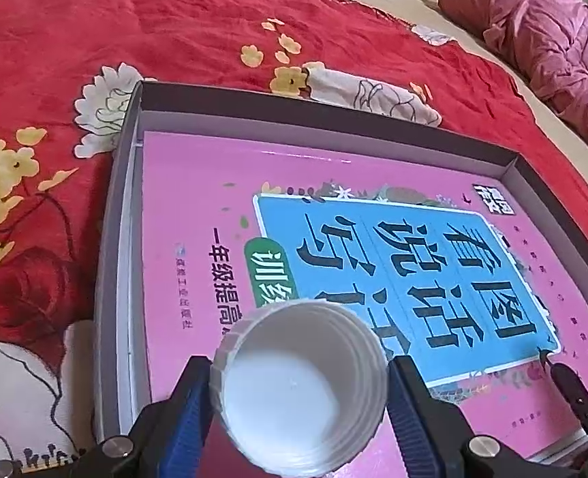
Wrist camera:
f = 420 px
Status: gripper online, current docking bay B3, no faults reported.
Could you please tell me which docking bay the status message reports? The status message reports docking bay B3.
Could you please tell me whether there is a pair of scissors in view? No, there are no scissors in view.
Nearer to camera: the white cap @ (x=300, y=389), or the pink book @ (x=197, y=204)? The white cap
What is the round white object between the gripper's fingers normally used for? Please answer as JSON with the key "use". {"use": "closing a bottle or jar"}
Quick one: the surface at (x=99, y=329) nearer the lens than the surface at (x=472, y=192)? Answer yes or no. Yes
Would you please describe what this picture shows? A gripper holds a round white plastic cap above a grey box-like tray containing a pink and blue item printed with Chinese text, all resting on red floral fabric.
